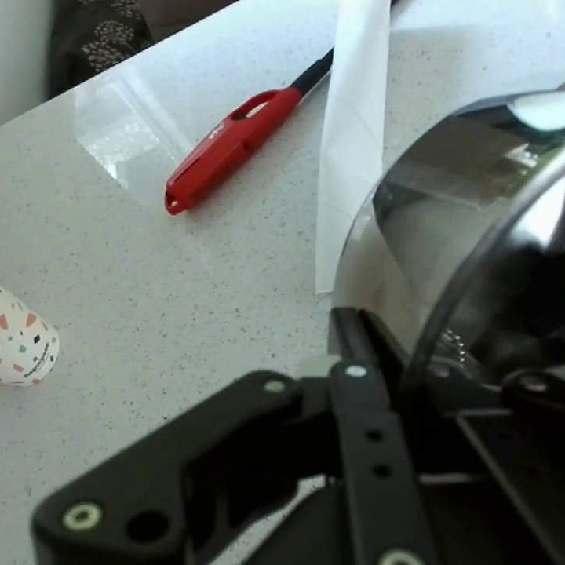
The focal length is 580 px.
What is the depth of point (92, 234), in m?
0.556
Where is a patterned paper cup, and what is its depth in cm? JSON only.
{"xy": [5, 329], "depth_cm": 44.3}
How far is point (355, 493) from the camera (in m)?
0.082
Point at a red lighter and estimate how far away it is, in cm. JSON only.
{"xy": [233, 149], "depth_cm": 49.0}
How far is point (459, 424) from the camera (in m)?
0.100
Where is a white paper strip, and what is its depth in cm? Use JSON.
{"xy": [355, 133], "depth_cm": 42.3}
